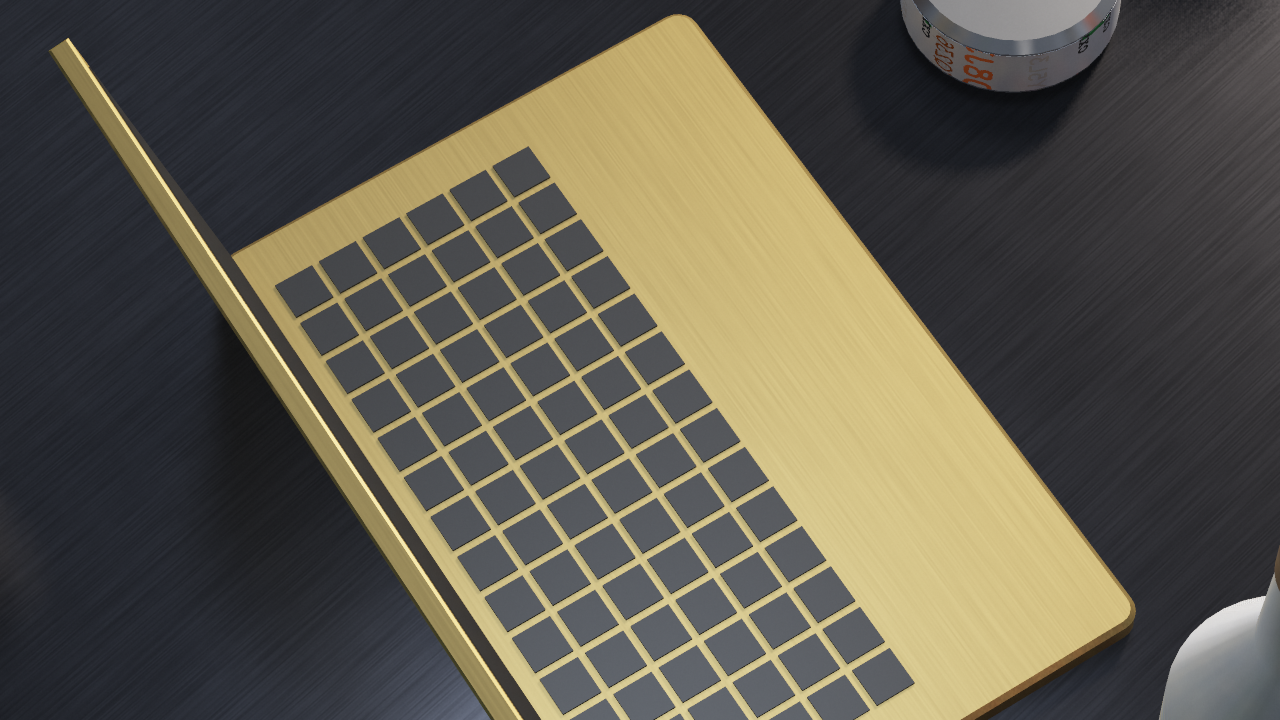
- Depth estimate for the laptop at (651, 415), please. Use m.
= 1.50
- Please report the distance between the lens and the spot at pixel (598, 314). Use m.
= 1.52
- I need to know: is the spot at pixel (789, 466) over 0.64 metres from the camera? True or false?
= True.
- Find the distance between the spot at pixel (1263, 215) and the camera. Use m.
= 1.55
- How far off is the spot at pixel (445, 145) from whoever took this picture, in m?
= 1.56
